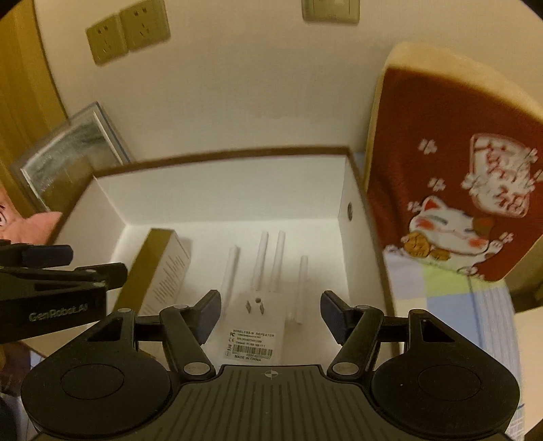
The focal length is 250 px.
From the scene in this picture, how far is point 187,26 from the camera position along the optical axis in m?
0.279

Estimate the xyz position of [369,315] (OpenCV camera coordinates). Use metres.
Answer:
(0.037, 0.030, 0.086)

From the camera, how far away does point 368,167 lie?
23.2 cm

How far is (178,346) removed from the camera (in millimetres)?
67

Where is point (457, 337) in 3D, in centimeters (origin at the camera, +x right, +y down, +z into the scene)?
(6.1, 3.4, 6.1)

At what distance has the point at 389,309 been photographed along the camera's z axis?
5.71 inches

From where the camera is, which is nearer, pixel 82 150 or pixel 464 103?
pixel 464 103

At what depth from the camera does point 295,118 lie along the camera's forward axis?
404 mm

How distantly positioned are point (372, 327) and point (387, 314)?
0.081 metres

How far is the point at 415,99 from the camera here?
0.158 metres

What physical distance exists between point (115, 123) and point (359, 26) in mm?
479

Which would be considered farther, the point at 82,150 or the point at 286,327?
the point at 82,150

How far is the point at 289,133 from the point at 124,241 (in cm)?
33.4

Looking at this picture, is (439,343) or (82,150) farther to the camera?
(82,150)

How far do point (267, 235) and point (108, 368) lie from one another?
28.5cm

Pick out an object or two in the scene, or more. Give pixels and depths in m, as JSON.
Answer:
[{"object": "lucky cat", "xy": [451, 210], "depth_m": 0.211}, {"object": "big white box", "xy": [217, 193], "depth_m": 0.309}, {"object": "white repeater", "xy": [256, 326], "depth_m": 0.224}]

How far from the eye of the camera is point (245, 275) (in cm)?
29.7

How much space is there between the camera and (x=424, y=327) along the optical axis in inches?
2.94
